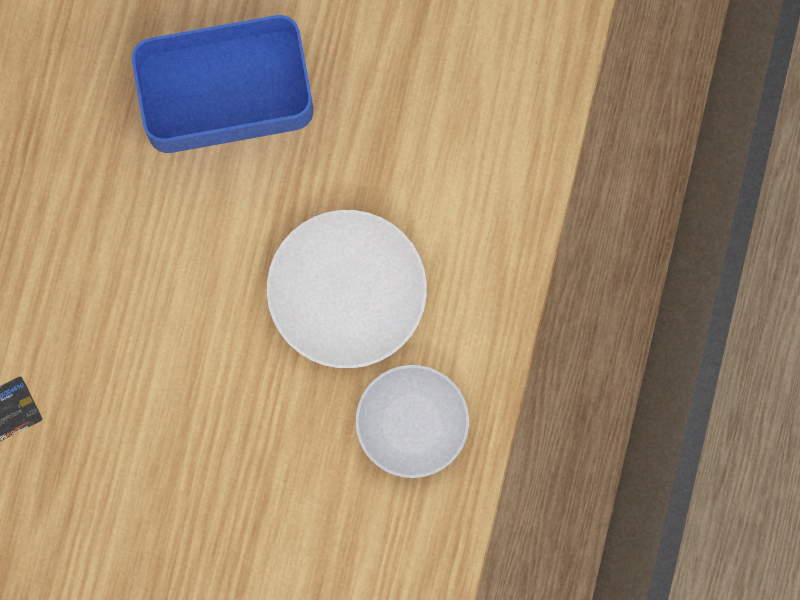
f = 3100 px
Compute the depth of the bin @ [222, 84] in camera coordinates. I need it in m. 3.37 metres or so.
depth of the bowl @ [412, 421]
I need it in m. About 3.32 metres from the camera.
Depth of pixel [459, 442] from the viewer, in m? I'd say 3.29 metres.
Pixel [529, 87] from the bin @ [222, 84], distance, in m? Approximately 0.33 metres.
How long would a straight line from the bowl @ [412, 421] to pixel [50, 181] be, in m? Approximately 0.47 metres.
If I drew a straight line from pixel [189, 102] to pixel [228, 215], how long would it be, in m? My estimate is 0.13 metres.
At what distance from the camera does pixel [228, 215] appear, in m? Maybe 3.35 metres.
